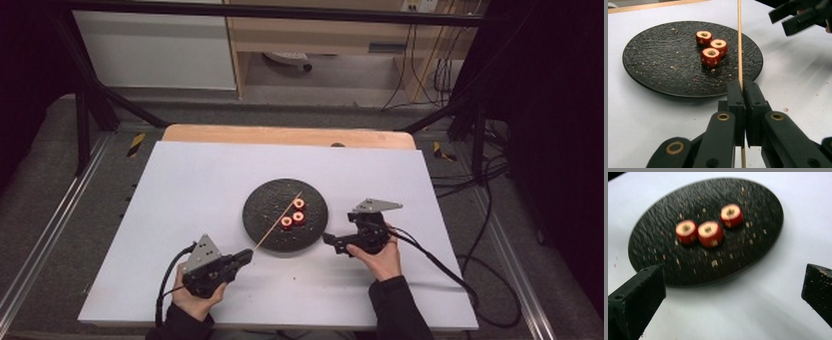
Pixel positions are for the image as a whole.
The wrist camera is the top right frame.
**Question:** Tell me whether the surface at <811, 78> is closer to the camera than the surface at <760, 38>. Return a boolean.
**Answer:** True

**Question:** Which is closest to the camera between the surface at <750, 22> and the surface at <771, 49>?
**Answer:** surface at <771, 49>

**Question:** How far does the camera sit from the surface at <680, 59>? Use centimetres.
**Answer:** 24.0

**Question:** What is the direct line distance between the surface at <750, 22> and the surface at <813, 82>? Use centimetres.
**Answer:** 24.4

